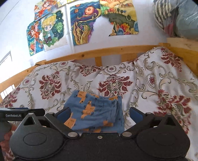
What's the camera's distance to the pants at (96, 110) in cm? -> Approximately 31.0 cm
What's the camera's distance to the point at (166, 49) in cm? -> Approximately 43.3 cm
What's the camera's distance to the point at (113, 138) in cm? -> Approximately 5.2 cm
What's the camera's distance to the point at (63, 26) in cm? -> Approximately 63.3 cm
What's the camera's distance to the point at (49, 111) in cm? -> Approximately 36.8 cm
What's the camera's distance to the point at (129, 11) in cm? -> Approximately 52.4 cm
